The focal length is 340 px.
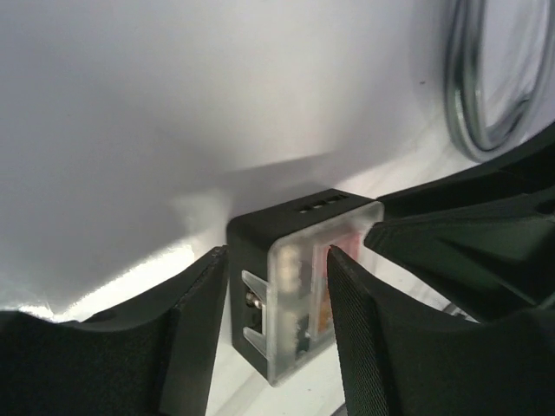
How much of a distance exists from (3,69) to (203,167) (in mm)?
75

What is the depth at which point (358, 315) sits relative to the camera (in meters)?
0.074

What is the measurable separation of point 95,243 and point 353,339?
0.104 meters

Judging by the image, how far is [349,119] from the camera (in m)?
0.213

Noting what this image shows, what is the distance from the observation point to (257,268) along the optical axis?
15.5 centimetres

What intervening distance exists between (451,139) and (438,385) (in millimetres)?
331

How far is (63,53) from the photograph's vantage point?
0.108 metres

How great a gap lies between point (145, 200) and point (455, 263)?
149mm

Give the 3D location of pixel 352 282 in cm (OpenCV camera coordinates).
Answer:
(2.1, 2.1, 9.8)

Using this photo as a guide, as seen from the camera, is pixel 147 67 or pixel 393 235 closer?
pixel 147 67

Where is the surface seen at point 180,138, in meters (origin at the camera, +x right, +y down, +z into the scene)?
(-0.041, -0.030, 0.143)

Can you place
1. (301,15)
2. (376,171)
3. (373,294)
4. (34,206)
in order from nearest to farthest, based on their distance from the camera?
(373,294) → (34,206) → (301,15) → (376,171)

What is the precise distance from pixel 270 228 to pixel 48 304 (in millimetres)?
93

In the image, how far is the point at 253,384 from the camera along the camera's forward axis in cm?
22.3

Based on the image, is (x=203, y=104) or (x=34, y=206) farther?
(x=203, y=104)

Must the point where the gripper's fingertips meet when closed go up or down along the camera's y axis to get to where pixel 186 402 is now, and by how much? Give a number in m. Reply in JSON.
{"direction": "down", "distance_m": 0.037}

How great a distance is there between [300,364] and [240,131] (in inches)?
5.06

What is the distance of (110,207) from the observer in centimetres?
13.1

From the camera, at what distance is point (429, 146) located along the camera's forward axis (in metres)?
0.298

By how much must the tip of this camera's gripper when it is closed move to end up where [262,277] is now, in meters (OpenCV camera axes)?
(-0.001, 0.013, 0.004)

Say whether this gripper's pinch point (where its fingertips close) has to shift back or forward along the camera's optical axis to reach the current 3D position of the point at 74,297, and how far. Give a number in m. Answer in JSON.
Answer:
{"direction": "back", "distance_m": 0.018}

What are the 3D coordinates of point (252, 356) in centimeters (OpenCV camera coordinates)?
(-1.3, 7.8, 17.9)

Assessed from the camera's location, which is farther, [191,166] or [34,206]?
[191,166]

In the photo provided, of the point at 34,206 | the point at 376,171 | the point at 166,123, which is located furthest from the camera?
the point at 376,171

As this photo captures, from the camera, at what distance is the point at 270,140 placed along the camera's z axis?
175mm

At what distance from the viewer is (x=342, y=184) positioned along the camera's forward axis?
0.744ft

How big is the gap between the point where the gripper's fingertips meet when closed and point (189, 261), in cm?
3.9
